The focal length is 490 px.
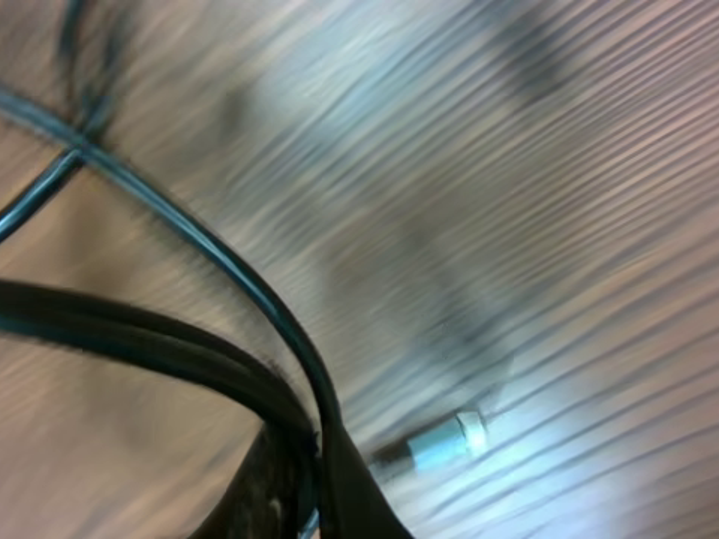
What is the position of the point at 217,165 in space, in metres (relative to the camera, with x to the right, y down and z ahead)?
(-0.051, -0.037, 0.170)

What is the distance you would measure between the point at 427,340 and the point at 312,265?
0.163 feet

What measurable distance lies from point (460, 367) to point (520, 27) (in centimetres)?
11.4

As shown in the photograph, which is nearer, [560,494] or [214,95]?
[214,95]

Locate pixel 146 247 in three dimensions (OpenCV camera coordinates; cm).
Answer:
(-8.2, -0.8, 18.0)

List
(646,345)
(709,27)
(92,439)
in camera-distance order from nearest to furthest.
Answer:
(709,27) → (646,345) → (92,439)

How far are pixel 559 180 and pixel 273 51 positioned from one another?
103mm

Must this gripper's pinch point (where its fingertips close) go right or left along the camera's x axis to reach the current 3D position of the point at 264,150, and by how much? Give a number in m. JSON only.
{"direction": "left", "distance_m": 0.025}

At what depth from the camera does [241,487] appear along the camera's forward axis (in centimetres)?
6.5

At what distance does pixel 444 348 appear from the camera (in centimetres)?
17.9

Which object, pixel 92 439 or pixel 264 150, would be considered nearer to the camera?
pixel 264 150

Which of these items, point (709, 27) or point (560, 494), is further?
point (560, 494)

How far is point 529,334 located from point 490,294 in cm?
2.0

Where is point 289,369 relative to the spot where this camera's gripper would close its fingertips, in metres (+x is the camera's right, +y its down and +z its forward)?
(-0.019, 0.004, 0.092)

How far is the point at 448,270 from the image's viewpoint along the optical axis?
6.78 inches

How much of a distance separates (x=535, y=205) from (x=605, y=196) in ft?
0.070

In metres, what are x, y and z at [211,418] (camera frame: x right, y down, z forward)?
(-0.061, 0.061, 0.195)

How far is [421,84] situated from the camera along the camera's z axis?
0.519 ft

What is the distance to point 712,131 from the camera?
0.509ft

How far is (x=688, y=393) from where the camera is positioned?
0.576 ft

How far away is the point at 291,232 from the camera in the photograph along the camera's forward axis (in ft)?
0.570

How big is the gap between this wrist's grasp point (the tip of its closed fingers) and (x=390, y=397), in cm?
9.4

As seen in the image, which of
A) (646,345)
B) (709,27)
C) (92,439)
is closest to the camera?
(709,27)

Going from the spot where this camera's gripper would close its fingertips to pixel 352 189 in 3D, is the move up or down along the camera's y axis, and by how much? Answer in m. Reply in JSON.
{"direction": "up", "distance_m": 0.062}

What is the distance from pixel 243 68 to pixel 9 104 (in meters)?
0.093

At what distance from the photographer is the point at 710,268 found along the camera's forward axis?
0.541ft

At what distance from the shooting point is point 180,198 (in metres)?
0.174
